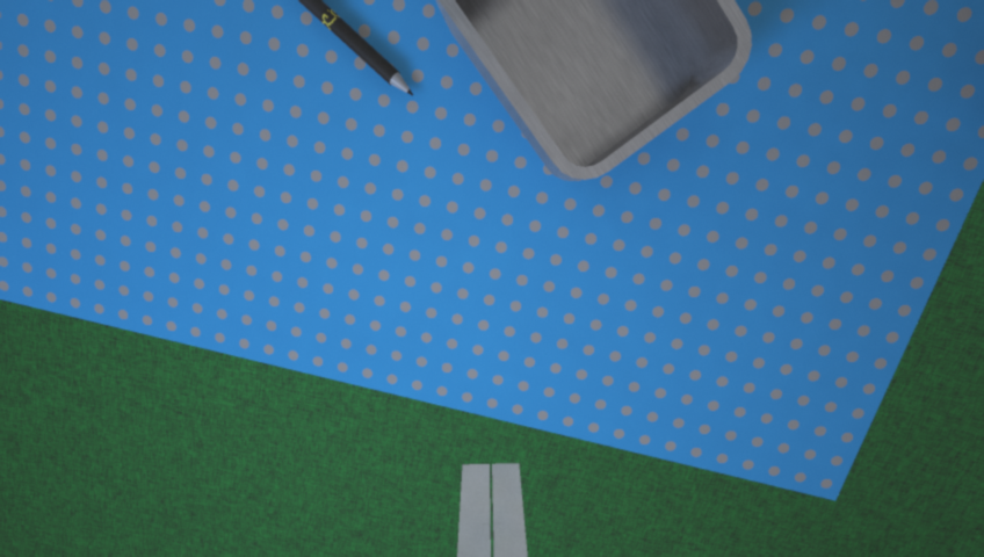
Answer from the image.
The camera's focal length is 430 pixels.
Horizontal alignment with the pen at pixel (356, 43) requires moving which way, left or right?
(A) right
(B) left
(B)

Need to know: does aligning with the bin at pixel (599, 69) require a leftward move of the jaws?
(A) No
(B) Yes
(A)

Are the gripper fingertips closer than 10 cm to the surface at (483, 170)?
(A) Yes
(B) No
(B)

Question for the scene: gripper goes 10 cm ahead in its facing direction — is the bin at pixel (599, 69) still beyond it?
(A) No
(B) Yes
(B)

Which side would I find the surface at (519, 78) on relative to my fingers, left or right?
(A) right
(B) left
(A)

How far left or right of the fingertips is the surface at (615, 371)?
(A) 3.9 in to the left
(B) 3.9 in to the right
(B)

